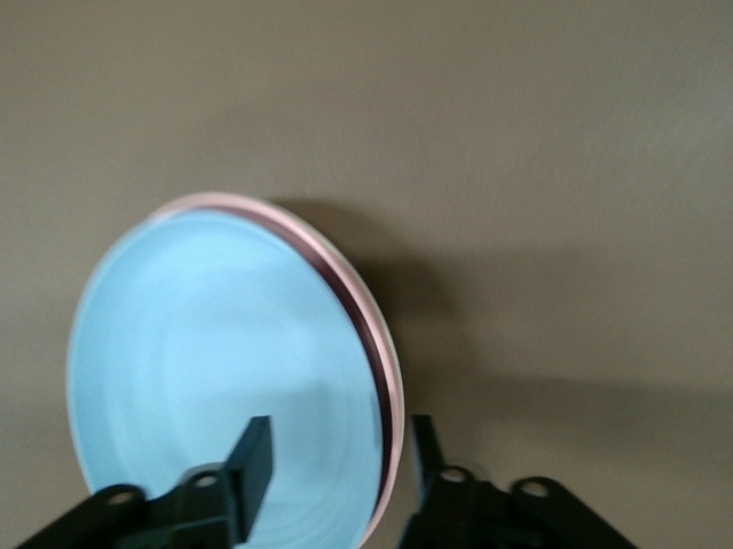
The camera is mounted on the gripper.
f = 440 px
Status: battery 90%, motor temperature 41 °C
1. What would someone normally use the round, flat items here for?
Serving or eating food
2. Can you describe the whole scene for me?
A light blue plate sits in front of a pink-rimmed one, against a plain beige-brown surface. Two black gripper fingers reach in from the bottom edge, and shadows fall to the right. The picture is a little blurry.
3. what depth is the blue plate seen at (219, 378) at
I need it in cm.
22 centimeters
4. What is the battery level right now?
90%
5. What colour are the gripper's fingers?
Black
